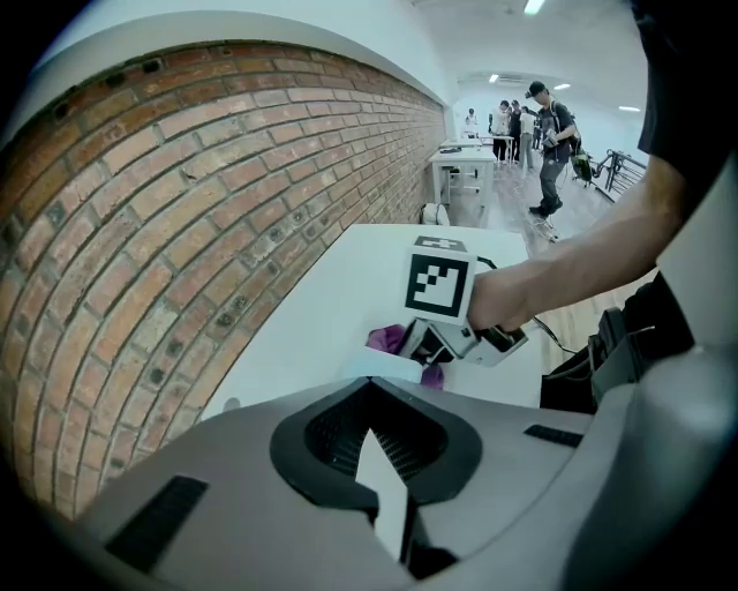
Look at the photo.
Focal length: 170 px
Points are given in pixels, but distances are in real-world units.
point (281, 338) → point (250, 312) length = 0.114 meters
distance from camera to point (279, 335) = 0.399 meters
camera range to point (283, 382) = 0.314 meters
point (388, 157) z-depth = 0.856 meters
